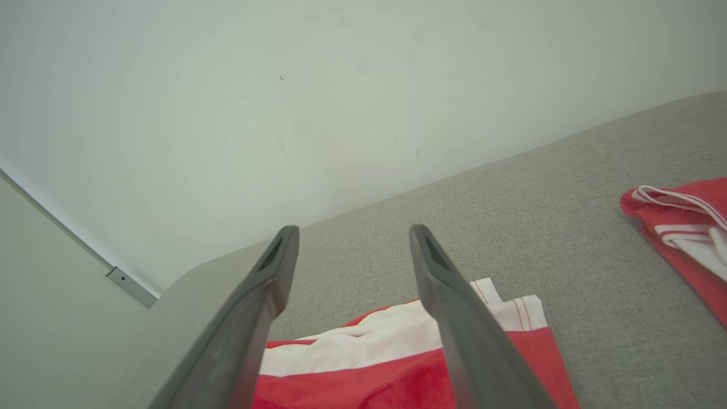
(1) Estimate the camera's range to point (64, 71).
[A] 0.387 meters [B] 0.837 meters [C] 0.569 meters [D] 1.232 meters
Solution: [C] 0.569 meters
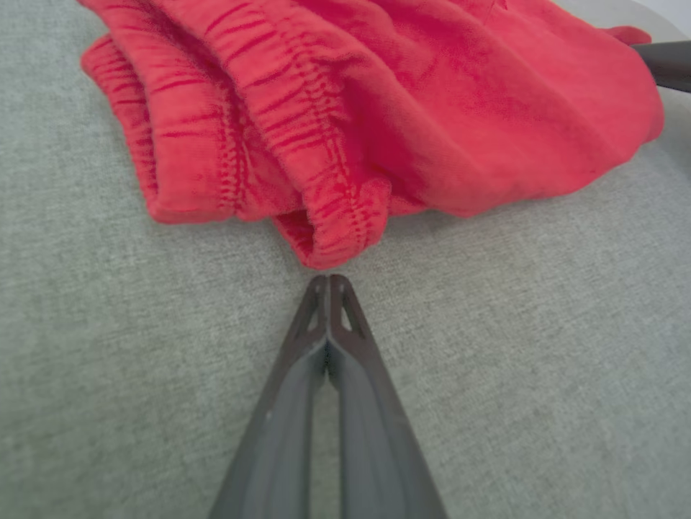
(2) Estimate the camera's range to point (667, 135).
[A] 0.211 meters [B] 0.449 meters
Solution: [A] 0.211 meters
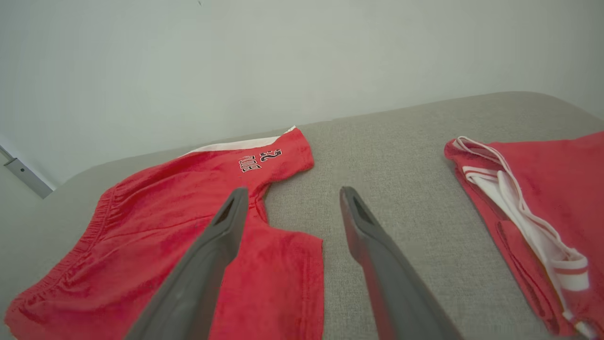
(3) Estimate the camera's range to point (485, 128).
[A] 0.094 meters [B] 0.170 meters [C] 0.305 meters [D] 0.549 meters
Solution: [C] 0.305 meters
